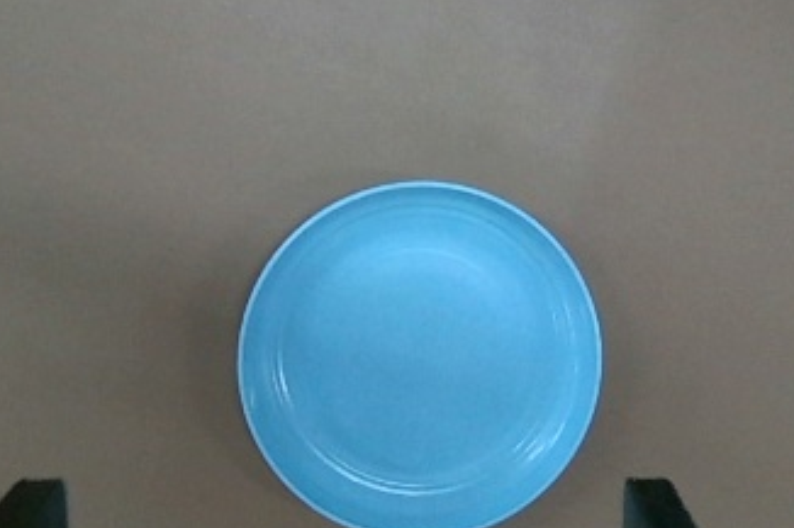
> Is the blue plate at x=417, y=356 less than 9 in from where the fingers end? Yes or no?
no
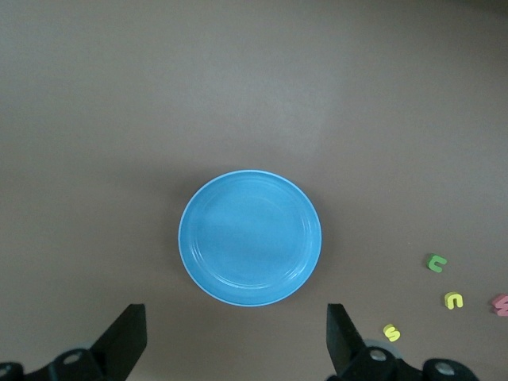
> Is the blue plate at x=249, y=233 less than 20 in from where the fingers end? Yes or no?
yes
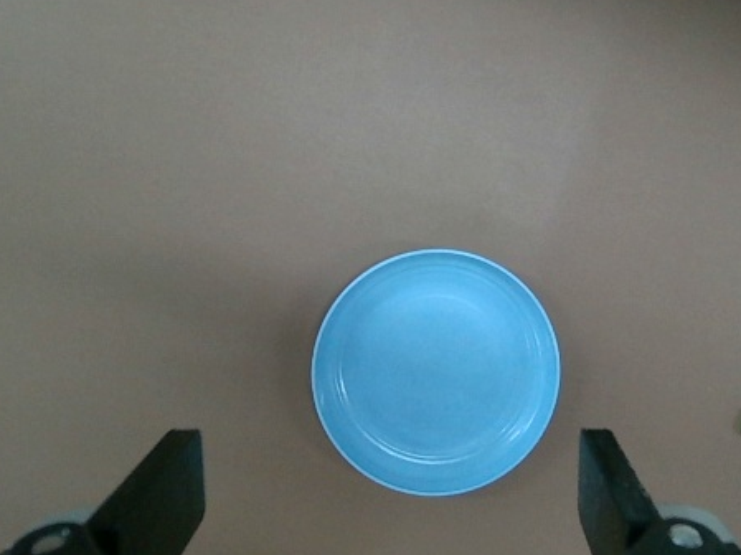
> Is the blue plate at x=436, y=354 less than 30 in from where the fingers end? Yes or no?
yes
